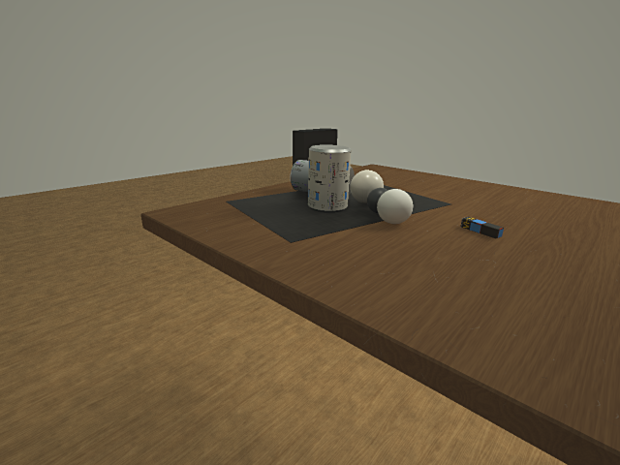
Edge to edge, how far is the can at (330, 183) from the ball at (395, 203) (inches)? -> 2.7in
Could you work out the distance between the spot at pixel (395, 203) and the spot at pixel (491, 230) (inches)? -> 5.8in
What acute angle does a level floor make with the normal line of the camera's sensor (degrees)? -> 21 degrees
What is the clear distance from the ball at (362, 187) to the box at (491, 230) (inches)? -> 6.1in
